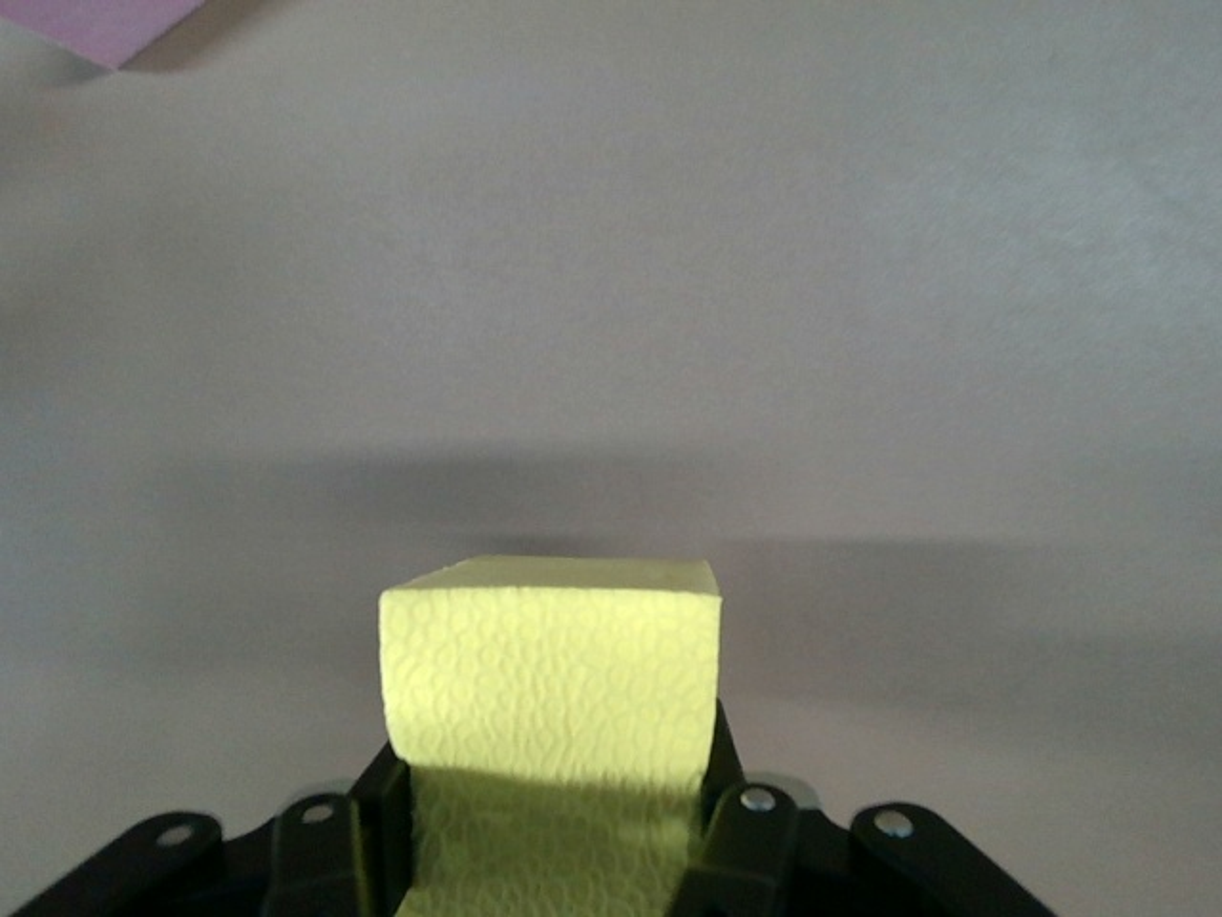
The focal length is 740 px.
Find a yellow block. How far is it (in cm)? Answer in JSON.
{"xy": [548, 682], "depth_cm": 12.0}
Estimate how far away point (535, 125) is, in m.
0.272
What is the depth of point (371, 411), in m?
0.302
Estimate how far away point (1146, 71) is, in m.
0.227
